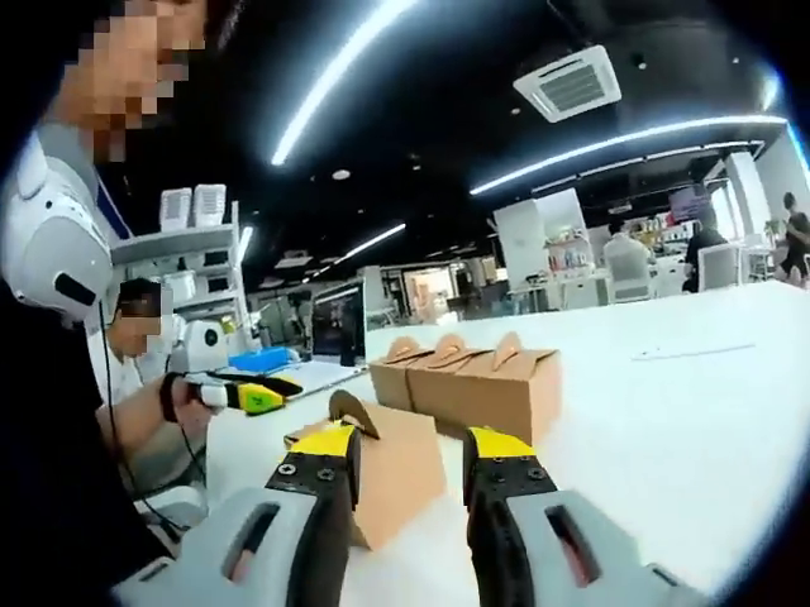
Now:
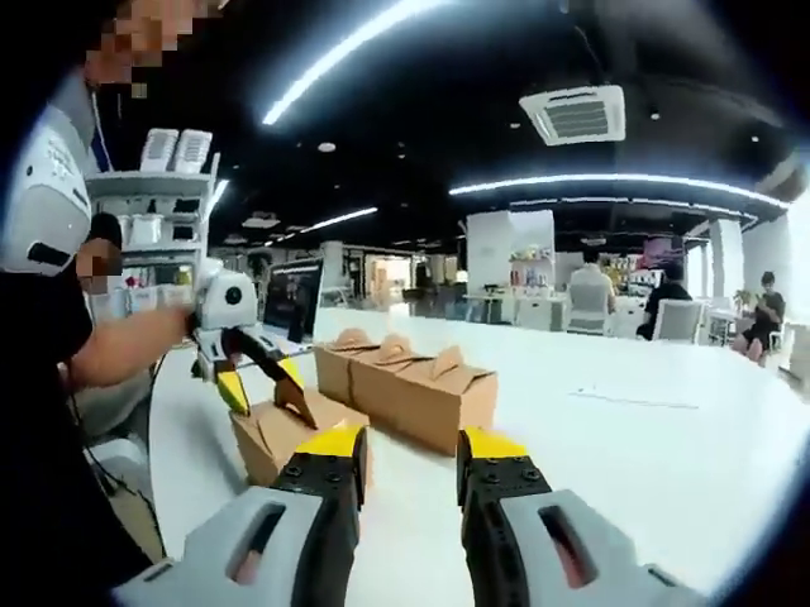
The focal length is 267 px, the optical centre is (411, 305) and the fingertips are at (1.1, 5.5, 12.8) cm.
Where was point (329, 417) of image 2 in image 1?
[393, 428]
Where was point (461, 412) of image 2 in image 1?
[530, 397]
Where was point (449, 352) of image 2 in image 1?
[507, 339]
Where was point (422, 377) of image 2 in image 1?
[483, 370]
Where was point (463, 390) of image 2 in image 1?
[529, 374]
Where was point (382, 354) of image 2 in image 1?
[438, 357]
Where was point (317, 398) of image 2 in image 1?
[379, 413]
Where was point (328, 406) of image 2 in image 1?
[391, 417]
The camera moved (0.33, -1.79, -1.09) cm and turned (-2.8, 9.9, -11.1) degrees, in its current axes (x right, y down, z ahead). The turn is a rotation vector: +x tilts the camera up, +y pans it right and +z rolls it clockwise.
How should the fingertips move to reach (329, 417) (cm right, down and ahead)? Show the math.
In image 1: (393, 428)
Lens distortion: too large to triangulate
Depth by eye ≈ 20.5 cm
Right of the camera ≈ -6.9 cm
Down from the camera ≈ 9.6 cm
From the fingertips = (right, down, depth) - fingertips = (-6.9, 9.6, 20.5) - (1.1, 5.5, 12.8) = (-8.0, 4.1, 7.7) cm
Would closing now pinch that exact spot? no
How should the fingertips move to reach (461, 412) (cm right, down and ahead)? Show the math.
In image 1: (530, 397)
Lens distortion: too large to triangulate
Depth by eye ≈ 25.7 cm
Right of the camera ≈ 5.2 cm
Down from the camera ≈ 11.1 cm
From the fingertips = (right, down, depth) - fingertips = (5.2, 11.1, 25.7) - (1.1, 5.5, 12.8) = (4.1, 5.6, 12.9) cm
Would closing now pinch that exact spot? no
